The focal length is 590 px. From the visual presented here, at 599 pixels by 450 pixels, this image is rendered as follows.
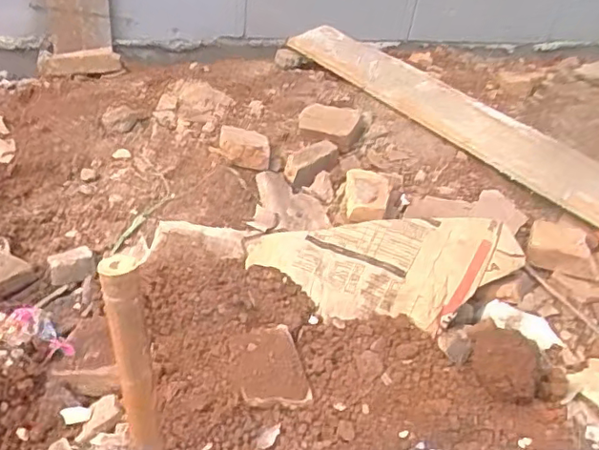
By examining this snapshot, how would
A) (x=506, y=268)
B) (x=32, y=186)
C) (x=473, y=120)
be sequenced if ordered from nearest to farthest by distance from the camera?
(x=506, y=268) < (x=32, y=186) < (x=473, y=120)

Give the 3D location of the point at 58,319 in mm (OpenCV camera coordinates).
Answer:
(-436, 172, 1067)

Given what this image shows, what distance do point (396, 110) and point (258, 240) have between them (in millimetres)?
608

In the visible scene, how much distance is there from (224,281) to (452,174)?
0.650m

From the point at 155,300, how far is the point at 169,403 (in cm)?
23.1

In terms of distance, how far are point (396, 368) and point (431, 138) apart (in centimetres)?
67.7

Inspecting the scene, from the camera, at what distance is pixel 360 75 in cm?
169.2

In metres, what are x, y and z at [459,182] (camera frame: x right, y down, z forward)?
(0.382, -0.102, 1.409)

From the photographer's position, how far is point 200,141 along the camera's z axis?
148.7 cm

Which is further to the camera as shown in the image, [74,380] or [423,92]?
[423,92]

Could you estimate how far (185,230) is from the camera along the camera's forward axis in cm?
125.6

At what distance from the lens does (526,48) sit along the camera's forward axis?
2.684m

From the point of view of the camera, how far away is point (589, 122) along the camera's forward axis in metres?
1.717

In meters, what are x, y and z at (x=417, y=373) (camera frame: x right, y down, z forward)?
(0.214, 0.269, 1.071)

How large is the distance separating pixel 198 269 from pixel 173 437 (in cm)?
36.6

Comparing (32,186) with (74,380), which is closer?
(74,380)

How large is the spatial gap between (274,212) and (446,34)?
1.625 m

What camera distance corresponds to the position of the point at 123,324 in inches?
20.84

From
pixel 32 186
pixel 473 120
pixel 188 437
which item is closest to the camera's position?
pixel 188 437

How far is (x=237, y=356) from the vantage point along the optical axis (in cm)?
100.3

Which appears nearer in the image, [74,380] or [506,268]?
[74,380]

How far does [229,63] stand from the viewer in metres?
1.920

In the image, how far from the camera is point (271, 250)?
1.220 metres
